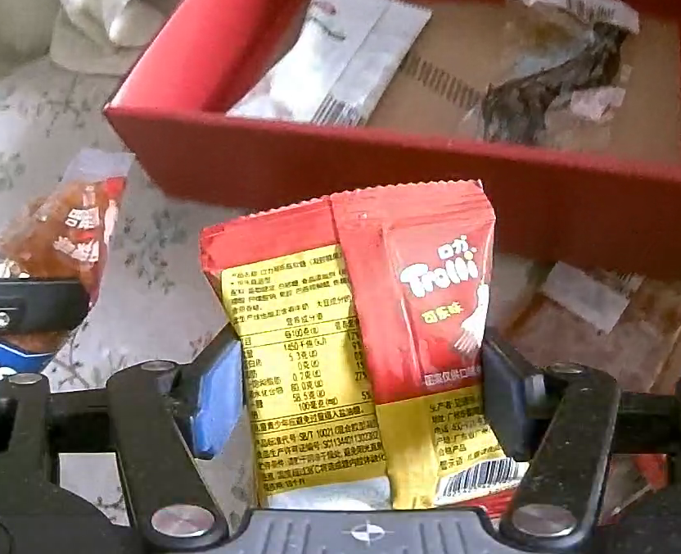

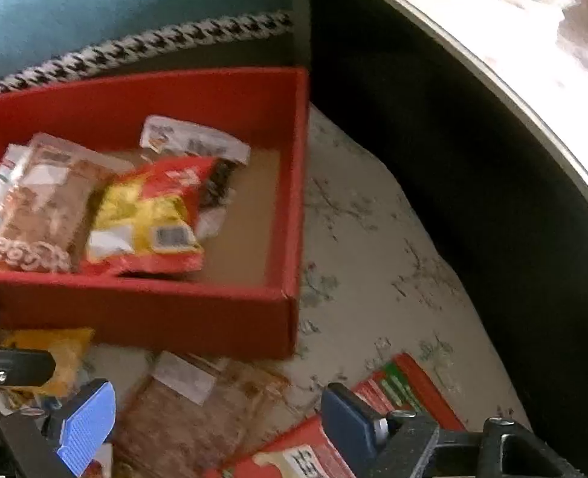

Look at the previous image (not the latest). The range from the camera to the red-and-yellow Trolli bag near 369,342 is 132 millimeters.
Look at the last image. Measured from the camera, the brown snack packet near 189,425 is 222 millimeters away.
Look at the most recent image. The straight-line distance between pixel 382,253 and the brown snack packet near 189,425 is 160 millimeters.
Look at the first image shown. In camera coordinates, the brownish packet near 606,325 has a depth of 236 millimeters.
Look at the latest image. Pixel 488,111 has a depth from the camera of 188 millimeters.
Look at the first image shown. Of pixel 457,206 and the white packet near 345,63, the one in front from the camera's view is pixel 457,206.
